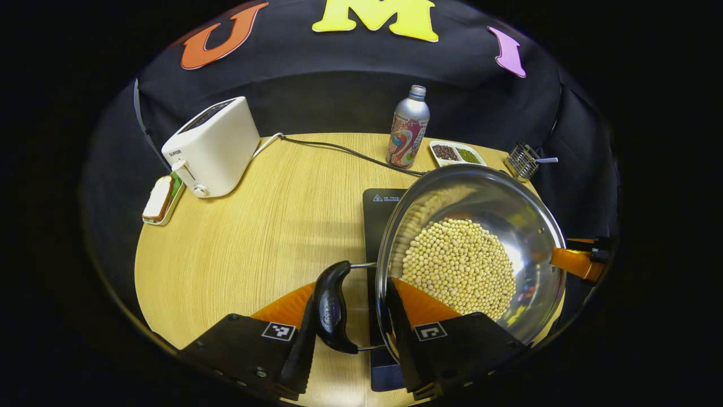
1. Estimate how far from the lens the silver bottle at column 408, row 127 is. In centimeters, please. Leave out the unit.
26.1
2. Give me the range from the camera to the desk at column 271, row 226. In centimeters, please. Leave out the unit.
26.0
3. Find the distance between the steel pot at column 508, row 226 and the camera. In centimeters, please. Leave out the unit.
19.9
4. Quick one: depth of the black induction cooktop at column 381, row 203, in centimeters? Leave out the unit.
23.1
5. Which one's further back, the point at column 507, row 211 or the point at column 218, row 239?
point at column 218, row 239
